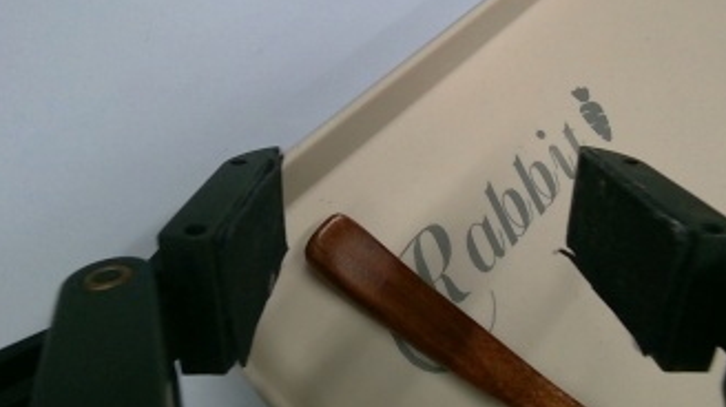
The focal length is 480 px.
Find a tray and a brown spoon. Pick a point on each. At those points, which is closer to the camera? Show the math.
Tray: at (678, 21), depth ≈ 17.8 cm
Brown spoon: at (348, 255), depth ≈ 12.0 cm
Comparison: 12.0 < 17.8
Closer: brown spoon
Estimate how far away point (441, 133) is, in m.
0.14
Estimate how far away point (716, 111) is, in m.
0.17
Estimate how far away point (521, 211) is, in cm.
13.7
